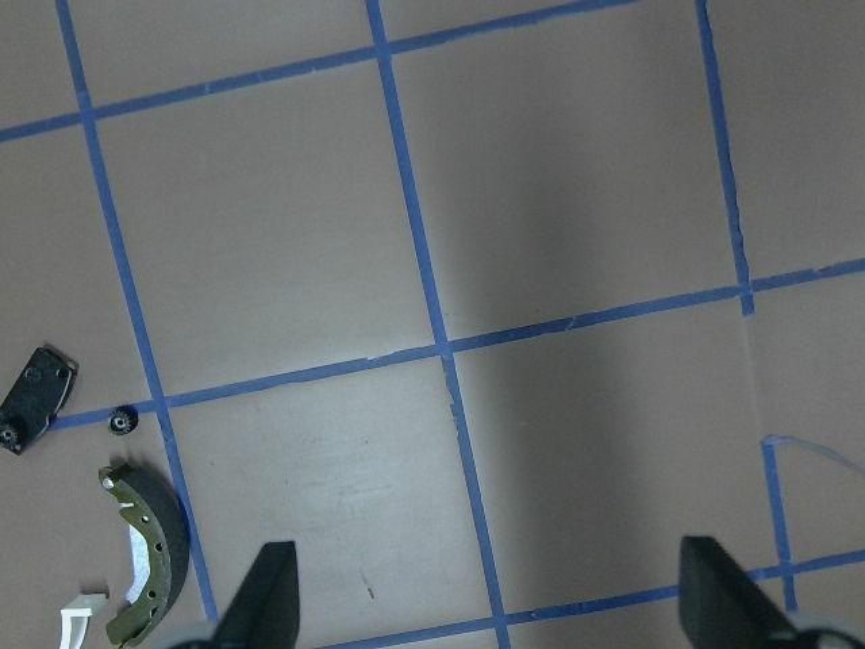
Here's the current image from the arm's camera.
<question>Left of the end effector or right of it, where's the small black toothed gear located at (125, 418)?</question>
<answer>Left</answer>
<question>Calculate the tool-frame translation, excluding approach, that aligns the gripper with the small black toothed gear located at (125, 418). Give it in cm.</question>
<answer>26.9 centimeters to the left and 5.7 centimeters down</answer>
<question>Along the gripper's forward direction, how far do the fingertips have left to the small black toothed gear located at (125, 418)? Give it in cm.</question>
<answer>Approx. 34.6 centimeters</answer>
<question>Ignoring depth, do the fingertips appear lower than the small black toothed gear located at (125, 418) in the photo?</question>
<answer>Yes</answer>
